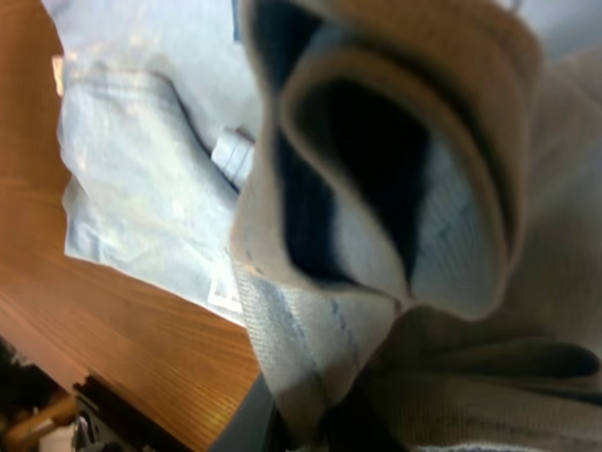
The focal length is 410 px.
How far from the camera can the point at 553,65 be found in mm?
126

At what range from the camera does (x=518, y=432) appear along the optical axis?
9.5cm

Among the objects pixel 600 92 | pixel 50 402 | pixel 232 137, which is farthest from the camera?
pixel 50 402

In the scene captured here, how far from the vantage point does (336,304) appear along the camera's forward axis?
79 mm

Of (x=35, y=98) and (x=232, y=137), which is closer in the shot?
(x=232, y=137)

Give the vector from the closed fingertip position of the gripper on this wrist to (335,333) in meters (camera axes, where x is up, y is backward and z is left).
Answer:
(0.014, 0.018, -0.005)

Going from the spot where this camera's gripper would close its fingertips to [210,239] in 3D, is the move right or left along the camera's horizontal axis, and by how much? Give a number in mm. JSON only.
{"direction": "left", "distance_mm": 52}

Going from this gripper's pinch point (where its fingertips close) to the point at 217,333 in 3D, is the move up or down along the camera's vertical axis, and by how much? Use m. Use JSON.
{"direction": "down", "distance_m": 0.039}

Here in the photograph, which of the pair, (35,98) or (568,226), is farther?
(35,98)

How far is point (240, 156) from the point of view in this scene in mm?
198

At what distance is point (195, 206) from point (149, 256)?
0.098 m

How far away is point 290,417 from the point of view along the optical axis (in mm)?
70

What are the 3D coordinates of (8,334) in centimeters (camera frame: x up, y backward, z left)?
(-15.1, -56.8, 40.9)

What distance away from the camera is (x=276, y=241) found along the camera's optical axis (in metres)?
0.078

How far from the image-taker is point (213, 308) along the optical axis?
26.5cm

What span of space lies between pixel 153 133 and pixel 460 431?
0.647 ft

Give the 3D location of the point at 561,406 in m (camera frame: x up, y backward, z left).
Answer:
(-0.044, -0.098, -0.064)

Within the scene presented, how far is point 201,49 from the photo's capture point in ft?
0.690

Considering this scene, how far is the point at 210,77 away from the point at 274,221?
15.9 centimetres

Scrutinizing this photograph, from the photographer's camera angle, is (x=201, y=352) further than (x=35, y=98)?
No

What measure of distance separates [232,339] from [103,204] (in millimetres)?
125

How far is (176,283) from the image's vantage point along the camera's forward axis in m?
0.284

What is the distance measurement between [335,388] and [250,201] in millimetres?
38

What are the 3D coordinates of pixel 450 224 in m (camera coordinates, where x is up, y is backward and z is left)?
(0.000, -0.077, -0.028)

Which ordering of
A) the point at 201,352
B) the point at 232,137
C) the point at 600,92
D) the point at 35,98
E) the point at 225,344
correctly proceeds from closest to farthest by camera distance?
1. the point at 600,92
2. the point at 232,137
3. the point at 225,344
4. the point at 201,352
5. the point at 35,98

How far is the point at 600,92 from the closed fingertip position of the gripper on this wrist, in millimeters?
120
